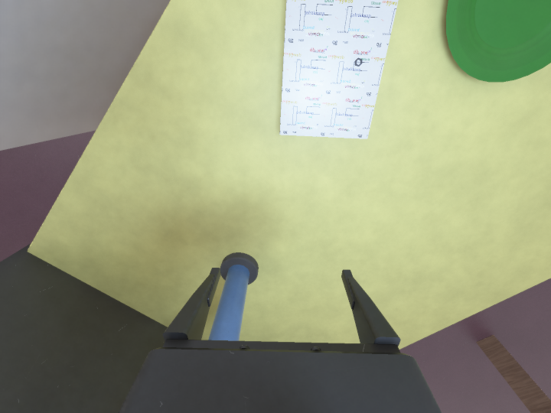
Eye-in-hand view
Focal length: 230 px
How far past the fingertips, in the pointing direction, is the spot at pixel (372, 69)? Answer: About 277 mm.
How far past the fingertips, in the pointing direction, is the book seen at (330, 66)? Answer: About 277 mm.
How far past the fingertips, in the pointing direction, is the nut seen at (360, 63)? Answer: About 272 mm.
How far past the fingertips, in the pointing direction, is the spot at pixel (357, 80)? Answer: About 277 mm.
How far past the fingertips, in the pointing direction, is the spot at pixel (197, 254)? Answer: About 289 mm.
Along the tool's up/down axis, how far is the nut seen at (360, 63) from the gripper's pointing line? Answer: A correction of 153 mm up.
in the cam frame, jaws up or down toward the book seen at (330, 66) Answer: Go up to aim at the book seen at (330, 66).
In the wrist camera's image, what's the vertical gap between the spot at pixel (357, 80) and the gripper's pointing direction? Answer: The spot at pixel (357, 80) is 132 mm up.
